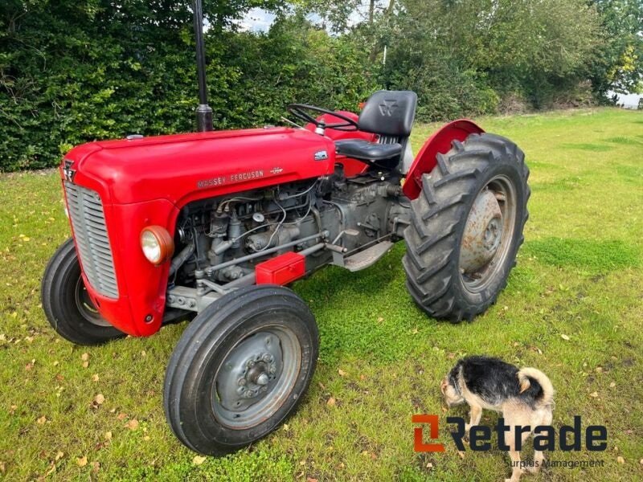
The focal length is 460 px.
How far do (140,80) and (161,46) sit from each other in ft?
2.38

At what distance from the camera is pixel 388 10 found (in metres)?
15.8

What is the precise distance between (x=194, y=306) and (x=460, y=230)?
1.61m

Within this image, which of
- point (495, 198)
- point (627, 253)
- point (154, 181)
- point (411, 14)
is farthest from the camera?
point (411, 14)

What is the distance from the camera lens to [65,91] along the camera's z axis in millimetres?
6996

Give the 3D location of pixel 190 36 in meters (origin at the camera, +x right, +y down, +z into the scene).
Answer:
(-2.33, -3.62, 8.09)

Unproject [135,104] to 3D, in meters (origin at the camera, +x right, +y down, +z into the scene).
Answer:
(-3.11, -2.29, 7.63)

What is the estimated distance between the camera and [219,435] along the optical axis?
198cm

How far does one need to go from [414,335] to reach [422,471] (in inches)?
42.3

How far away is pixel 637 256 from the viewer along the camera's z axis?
4223 mm

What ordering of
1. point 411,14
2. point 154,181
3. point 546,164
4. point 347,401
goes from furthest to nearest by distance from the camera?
point 411,14, point 546,164, point 347,401, point 154,181

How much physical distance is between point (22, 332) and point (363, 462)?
7.82ft

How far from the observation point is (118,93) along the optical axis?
298 inches

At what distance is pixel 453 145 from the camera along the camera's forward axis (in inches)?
120

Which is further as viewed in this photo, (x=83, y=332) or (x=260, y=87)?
(x=260, y=87)

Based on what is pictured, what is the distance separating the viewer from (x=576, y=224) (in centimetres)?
520

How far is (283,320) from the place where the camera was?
83.0 inches

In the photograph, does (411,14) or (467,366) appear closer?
(467,366)

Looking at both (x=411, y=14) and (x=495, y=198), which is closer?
(x=495, y=198)

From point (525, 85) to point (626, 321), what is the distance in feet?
66.4

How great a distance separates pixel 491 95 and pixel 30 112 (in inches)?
617

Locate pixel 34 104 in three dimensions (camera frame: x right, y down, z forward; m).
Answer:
(-4.32, -2.06, 6.88)

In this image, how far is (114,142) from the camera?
2.29 metres
